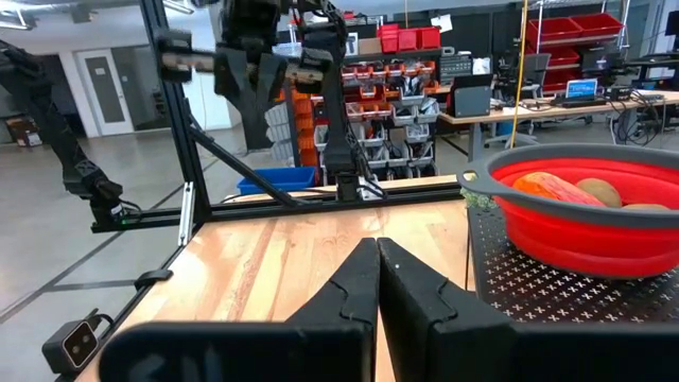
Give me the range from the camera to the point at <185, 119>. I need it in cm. 77.1 cm
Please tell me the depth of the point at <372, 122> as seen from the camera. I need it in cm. 268.5 cm
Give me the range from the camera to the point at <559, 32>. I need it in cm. 475.4 cm
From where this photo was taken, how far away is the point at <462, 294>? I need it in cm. 6.7 cm
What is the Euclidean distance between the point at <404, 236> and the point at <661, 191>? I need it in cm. 42.3 cm
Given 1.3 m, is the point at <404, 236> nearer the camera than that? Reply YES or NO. YES
